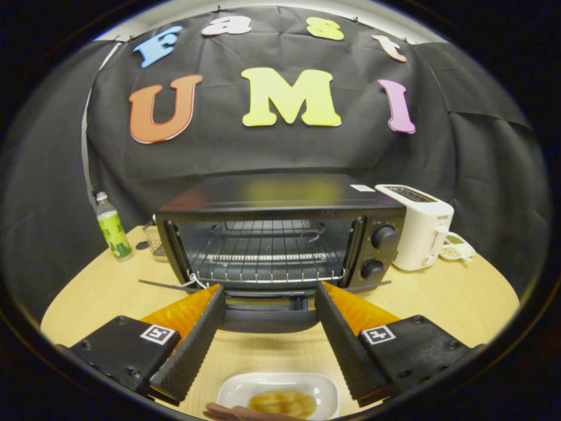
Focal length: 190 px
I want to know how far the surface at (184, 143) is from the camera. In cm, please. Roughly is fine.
54 centimeters
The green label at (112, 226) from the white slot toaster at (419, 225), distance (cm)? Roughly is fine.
65 centimeters
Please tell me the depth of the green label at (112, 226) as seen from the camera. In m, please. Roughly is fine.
0.32 meters
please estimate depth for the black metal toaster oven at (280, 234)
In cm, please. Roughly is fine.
42 centimeters
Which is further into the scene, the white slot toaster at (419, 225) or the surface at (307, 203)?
The white slot toaster at (419, 225)
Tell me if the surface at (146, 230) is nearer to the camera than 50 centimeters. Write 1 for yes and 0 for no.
1
